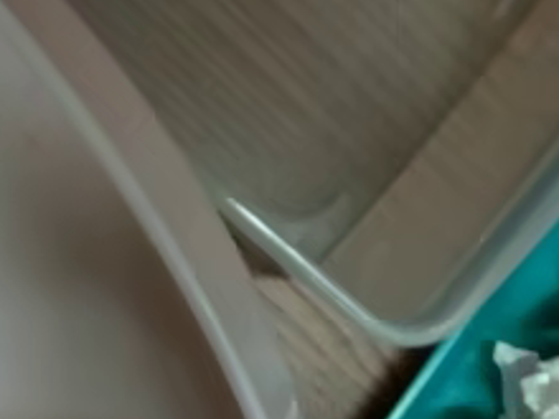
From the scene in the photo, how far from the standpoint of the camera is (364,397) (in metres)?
0.29

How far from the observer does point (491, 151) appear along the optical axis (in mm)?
310

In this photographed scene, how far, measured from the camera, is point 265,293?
28.7 cm

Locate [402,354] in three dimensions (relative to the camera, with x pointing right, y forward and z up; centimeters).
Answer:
(4.5, 29.9, -5.3)

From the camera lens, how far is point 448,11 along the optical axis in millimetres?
308

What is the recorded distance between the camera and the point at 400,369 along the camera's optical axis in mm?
298

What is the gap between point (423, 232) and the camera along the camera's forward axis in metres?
0.30

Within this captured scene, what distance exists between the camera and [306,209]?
0.959ft

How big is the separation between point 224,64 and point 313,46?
0.03 m

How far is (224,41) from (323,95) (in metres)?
0.04

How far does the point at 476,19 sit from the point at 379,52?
1.61 inches

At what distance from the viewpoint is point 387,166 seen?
30.0cm

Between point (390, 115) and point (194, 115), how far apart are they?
2.77 inches

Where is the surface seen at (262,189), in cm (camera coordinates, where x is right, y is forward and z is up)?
(-0.5, 28.9, 0.6)

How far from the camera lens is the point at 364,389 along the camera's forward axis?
294mm

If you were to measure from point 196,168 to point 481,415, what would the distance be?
0.14m

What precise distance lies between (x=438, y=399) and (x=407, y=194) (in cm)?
7.6

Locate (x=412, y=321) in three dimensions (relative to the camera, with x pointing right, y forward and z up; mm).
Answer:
(32, 196, -27)
